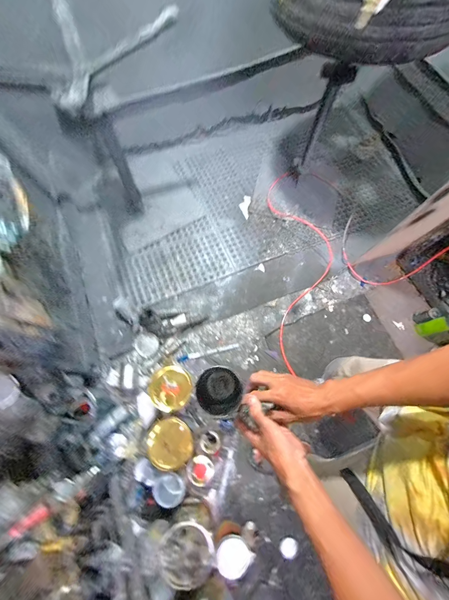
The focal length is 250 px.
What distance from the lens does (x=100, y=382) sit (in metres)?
1.064

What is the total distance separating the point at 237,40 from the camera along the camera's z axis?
1.359 m

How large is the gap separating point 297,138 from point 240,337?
1306mm

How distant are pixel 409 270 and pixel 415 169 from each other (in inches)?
27.36

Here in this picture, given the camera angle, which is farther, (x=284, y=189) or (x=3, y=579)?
(x=284, y=189)

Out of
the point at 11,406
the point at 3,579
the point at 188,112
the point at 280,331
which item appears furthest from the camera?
the point at 188,112

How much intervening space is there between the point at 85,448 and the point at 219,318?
75.5 centimetres

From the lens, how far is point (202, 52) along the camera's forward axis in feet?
4.578

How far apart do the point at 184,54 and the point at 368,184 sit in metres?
1.346

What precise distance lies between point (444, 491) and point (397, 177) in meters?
1.787

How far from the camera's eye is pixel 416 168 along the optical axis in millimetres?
1489

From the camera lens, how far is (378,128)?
61.66 inches

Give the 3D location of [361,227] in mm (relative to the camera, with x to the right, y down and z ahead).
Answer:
(803, -422, 1443)

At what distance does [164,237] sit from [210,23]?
115.4 cm

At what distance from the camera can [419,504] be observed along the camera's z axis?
415mm

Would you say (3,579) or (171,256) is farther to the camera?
(171,256)

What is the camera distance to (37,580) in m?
0.459

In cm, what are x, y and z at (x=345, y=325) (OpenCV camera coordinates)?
(62.1, 13.2, 125.5)

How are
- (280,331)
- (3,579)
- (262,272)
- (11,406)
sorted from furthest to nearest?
(262,272) → (280,331) → (11,406) → (3,579)

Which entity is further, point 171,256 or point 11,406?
point 171,256

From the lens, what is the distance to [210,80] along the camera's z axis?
1477 millimetres

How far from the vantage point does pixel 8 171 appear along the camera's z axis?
598 millimetres

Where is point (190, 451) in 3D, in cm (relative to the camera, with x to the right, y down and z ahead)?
(-12.3, 54.5, 88.5)
